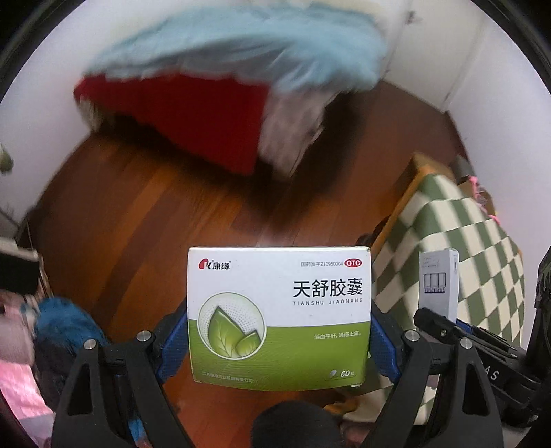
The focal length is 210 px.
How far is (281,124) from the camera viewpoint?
54.1cm

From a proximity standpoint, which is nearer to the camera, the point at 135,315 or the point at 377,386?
the point at 377,386

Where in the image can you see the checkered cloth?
(475, 248)

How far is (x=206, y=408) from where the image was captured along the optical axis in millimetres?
488

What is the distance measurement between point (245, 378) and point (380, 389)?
0.924 ft

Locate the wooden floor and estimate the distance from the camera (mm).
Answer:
(144,214), 765 mm

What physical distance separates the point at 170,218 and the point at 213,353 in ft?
2.628

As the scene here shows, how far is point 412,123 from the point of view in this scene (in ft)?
4.315

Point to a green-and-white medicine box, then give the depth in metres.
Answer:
(279,316), 0.087 metres

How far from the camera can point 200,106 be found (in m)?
0.584

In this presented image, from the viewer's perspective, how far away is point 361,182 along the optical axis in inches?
36.43

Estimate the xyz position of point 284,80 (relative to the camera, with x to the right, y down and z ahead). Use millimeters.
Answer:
(15, -344, 383)

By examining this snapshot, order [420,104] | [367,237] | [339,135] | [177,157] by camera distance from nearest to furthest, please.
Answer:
[367,237]
[177,157]
[339,135]
[420,104]

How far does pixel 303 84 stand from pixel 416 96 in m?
2.435

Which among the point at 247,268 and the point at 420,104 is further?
the point at 420,104

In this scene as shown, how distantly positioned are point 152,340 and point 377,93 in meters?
2.175

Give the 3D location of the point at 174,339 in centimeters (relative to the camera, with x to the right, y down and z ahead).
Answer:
(-4.4, 4.5, 7.4)

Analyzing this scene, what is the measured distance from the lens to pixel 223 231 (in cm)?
76.3

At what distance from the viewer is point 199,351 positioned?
8.5 cm

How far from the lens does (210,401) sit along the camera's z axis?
50.2 centimetres
